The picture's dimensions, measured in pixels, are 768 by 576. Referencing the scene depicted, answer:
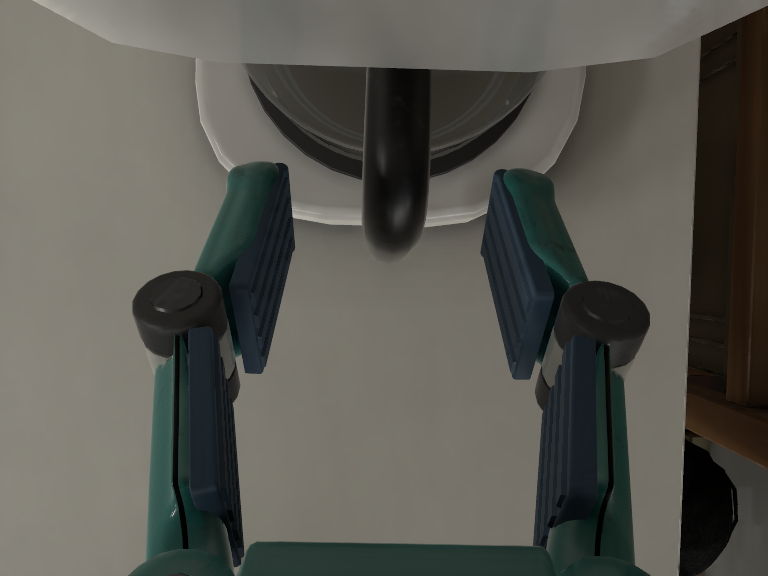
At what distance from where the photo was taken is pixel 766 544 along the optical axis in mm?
870

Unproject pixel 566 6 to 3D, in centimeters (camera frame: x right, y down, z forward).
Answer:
(2.3, -3.5, 7.4)

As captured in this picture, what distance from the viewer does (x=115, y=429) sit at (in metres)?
0.308

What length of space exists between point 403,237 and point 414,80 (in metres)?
0.039

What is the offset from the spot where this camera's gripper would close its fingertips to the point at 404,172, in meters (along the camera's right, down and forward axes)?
(0.004, -0.017, 0.007)

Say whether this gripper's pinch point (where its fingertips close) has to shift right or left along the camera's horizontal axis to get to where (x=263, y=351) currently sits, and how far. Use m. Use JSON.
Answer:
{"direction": "left", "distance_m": 0.025}

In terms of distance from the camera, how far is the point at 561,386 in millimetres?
96

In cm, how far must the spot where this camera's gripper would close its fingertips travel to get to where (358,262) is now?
17.2

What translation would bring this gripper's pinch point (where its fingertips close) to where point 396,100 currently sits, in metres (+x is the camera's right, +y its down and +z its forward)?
(0.002, -0.034, 0.005)

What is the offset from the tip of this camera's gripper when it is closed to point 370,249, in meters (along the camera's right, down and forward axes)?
(-0.006, -0.002, 0.059)

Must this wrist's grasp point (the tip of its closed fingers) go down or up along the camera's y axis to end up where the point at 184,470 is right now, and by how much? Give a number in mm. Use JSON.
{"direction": "down", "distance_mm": 34}

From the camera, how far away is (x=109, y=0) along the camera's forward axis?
79mm

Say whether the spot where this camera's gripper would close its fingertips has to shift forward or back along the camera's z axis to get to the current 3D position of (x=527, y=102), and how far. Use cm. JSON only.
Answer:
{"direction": "forward", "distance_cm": 13.4}

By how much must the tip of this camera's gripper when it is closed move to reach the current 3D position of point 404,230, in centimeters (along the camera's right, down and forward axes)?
(0.4, -0.4, 1.7)

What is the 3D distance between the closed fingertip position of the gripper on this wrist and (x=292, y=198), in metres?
0.144

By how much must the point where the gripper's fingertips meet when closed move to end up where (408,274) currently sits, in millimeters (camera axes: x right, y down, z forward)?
(11, 4, 172)

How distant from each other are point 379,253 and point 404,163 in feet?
0.128

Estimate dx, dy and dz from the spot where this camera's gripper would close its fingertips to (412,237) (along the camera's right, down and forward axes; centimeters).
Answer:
(0.6, -0.3, 2.2)

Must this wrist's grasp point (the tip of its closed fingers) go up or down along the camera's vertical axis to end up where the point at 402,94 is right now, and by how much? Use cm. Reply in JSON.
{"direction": "up", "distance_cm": 3.5}
